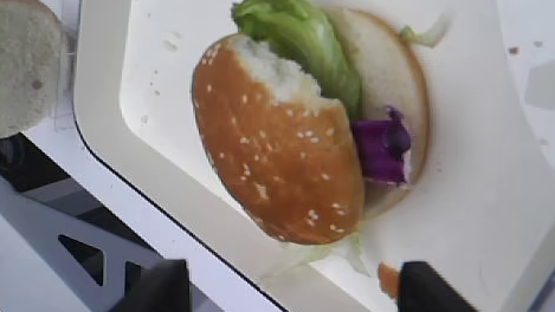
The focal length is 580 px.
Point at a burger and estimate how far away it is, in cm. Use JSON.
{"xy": [311, 105], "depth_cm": 18.3}
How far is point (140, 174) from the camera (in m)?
0.32
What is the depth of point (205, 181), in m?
0.31
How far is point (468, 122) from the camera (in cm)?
21.2
